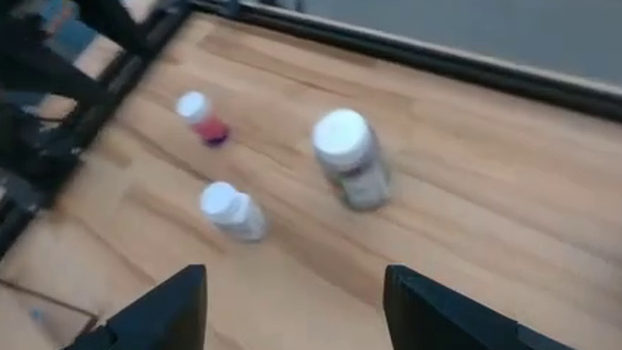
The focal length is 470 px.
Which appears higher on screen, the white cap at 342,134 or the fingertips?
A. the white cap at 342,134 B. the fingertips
A. the white cap at 342,134
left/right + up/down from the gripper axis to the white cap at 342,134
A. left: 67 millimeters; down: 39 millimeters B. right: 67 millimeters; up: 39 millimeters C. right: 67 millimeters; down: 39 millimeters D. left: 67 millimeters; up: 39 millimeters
C. right: 67 millimeters; down: 39 millimeters
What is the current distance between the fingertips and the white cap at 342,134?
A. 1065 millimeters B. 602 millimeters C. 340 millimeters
C. 340 millimeters
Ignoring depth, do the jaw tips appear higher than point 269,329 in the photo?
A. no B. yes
B. yes
